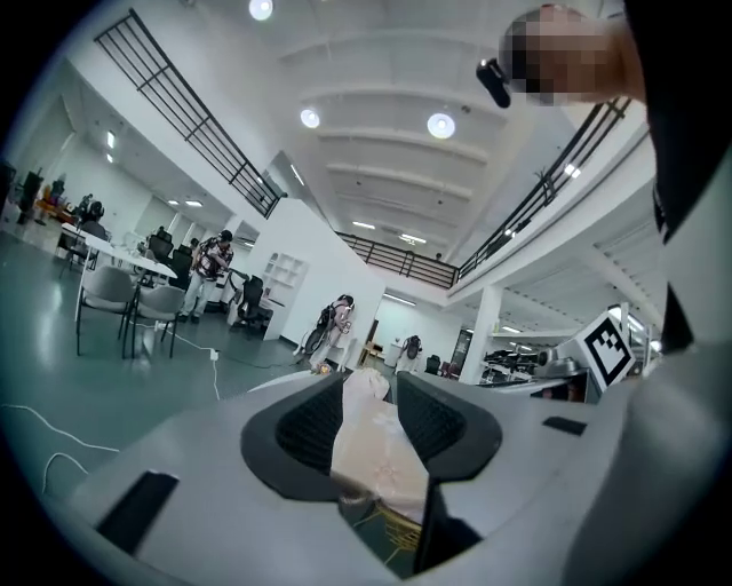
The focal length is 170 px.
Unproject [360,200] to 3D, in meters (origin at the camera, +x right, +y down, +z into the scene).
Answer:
(-0.351, -3.983, 7.120)

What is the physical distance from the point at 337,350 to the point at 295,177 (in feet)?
22.340

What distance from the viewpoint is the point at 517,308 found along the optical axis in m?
3.232

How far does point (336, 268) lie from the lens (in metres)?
3.821

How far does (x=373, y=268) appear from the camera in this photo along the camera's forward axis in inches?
208.66

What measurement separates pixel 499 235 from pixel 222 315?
6.385 meters

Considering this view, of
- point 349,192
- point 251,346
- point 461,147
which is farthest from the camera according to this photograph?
point 349,192

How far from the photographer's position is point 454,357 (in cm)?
547.9

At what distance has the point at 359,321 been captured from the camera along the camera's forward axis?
3.512 metres

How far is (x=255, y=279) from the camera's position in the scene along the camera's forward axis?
2757mm

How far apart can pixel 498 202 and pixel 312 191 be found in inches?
248.74

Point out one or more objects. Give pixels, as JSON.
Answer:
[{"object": "hanging cloth", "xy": [373, 440]}]

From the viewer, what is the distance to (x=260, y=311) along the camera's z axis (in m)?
2.919

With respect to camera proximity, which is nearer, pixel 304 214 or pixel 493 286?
pixel 493 286

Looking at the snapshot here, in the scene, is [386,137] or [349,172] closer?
[386,137]

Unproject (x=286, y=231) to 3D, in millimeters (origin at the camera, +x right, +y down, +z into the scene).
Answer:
(-2178, -1569, 4196)

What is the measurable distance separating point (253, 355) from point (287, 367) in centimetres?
55.6

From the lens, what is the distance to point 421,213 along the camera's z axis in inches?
255.08
